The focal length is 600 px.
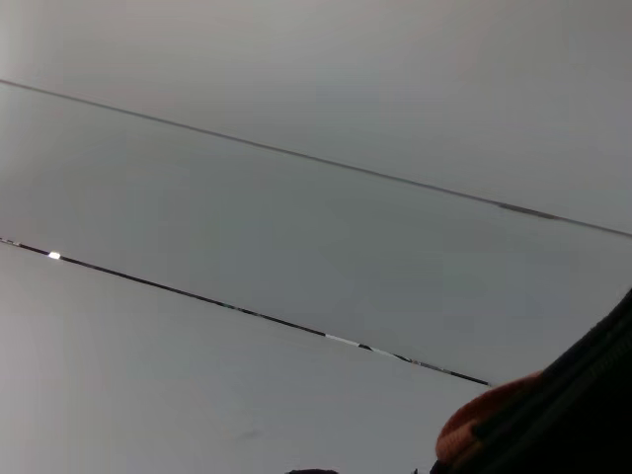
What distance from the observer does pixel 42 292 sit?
945 millimetres

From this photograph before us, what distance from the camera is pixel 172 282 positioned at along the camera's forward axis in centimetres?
91.8

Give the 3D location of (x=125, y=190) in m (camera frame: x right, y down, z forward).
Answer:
(-0.235, -0.057, 0.719)

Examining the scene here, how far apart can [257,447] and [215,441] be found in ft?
0.191

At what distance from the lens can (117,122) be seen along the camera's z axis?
23.94 inches

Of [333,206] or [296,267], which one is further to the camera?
[296,267]

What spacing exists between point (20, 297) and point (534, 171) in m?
0.798

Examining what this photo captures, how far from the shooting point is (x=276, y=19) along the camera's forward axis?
439 mm

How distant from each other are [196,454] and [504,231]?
52.4 cm

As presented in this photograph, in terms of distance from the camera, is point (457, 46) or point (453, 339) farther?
point (453, 339)

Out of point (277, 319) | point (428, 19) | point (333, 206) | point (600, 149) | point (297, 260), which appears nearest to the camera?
point (428, 19)

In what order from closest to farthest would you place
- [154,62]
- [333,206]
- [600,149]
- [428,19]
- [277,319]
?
1. [428,19]
2. [600,149]
3. [154,62]
4. [333,206]
5. [277,319]

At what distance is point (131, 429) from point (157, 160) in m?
0.411

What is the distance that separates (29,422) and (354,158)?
0.627 m

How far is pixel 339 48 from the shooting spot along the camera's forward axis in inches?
17.47

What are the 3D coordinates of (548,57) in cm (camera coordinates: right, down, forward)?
(15.1, -12.0, 40.2)

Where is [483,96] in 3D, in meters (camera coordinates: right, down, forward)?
(0.118, -0.104, 0.443)

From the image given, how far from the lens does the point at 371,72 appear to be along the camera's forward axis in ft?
1.488

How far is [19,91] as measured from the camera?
0.613 metres

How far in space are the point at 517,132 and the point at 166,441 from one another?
63.4cm

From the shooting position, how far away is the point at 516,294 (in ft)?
2.153

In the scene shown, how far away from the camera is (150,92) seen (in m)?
0.551

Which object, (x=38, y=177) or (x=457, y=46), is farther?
(x=38, y=177)
